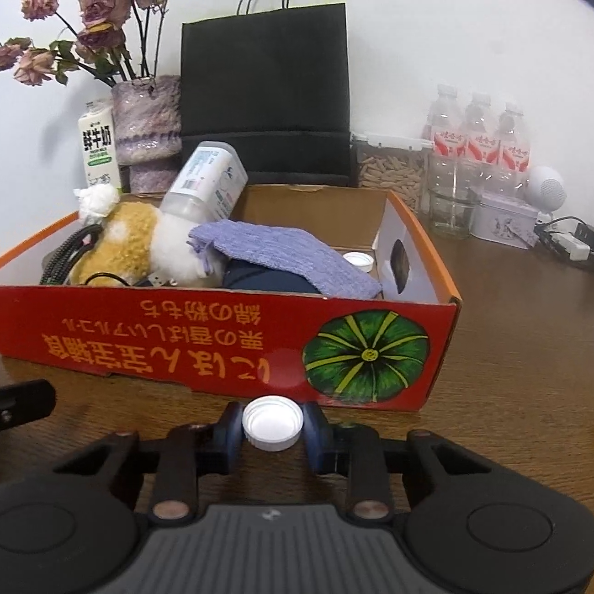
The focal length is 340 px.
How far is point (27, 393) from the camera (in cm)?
12.4
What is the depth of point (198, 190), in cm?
26.5
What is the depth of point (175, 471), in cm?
6.9
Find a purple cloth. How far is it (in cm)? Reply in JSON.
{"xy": [280, 248], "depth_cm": 23.9}
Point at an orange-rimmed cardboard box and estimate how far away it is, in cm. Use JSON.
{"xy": [374, 353], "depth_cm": 15.0}
